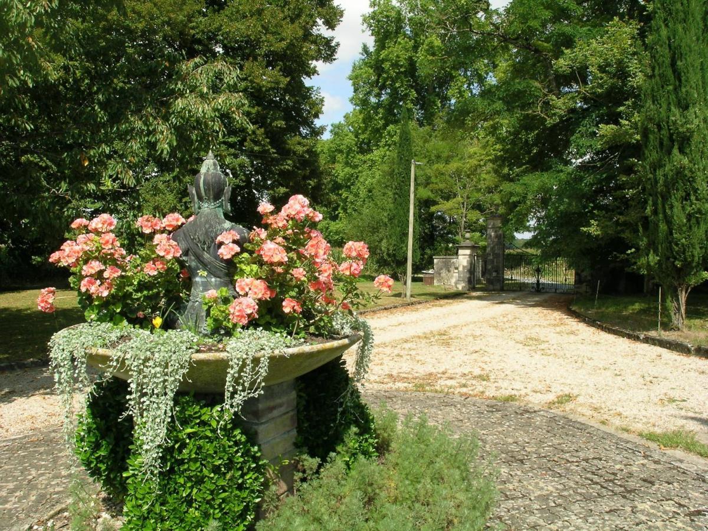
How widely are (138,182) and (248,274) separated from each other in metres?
5.64

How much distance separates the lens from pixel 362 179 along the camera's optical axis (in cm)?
3381

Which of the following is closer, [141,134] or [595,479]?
[595,479]

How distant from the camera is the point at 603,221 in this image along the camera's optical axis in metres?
13.9

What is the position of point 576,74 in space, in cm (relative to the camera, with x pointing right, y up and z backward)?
(657, 567, -1577)

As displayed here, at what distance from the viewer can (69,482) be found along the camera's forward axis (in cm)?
383

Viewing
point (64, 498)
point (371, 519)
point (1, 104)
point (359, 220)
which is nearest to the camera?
point (371, 519)

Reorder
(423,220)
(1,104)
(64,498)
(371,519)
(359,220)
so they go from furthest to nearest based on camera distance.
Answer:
1. (423,220)
2. (359,220)
3. (1,104)
4. (64,498)
5. (371,519)

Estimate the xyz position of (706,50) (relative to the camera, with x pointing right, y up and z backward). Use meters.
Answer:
(7.52, 4.59, -11.36)

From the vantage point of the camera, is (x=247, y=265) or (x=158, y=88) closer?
(x=247, y=265)

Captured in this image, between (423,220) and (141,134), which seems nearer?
(141,134)

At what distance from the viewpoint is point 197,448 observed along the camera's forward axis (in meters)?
2.69

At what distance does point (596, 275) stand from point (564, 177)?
5.32 m

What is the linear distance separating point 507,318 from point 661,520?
36.6 ft

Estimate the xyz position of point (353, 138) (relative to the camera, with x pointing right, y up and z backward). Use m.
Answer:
(-0.06, 8.76, -36.88)

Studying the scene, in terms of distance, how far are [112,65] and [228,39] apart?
10.0 metres

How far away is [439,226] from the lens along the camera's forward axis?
99.7ft

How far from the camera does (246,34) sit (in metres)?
17.0

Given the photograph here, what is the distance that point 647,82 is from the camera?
11.6 meters

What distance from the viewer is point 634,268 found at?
40.1 feet

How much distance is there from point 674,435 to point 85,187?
7271 millimetres

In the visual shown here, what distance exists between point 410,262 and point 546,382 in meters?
11.1

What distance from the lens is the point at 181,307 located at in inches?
136
